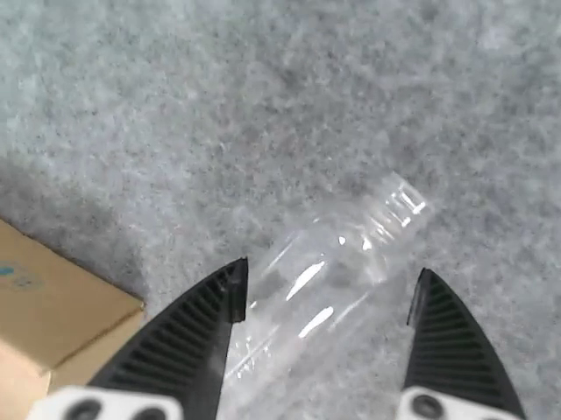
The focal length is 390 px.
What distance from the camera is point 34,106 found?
7.04 inches

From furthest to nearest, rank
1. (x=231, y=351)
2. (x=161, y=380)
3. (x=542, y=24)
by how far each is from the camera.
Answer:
(x=231, y=351) → (x=542, y=24) → (x=161, y=380)

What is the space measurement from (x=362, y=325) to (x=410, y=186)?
0.188 ft

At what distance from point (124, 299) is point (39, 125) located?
88mm

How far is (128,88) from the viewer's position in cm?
16.5

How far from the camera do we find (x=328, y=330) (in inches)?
6.28

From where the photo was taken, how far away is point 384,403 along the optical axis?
15.9 cm

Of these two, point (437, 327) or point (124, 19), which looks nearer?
point (437, 327)

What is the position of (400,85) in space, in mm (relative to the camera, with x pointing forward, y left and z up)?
(138, -39, 44)

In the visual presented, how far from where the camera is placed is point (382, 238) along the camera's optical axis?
0.485 feet

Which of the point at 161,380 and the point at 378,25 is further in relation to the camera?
the point at 378,25

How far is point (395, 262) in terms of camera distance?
148mm

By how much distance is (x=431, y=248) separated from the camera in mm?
144

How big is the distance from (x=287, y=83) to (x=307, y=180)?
3.7 centimetres

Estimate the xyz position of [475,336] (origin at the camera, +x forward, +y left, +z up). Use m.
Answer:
(0.097, -0.046, -0.031)

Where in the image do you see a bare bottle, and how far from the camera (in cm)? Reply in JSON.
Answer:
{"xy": [333, 288], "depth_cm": 15.6}

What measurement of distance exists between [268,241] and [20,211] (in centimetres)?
12.7

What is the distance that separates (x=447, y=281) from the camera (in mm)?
145
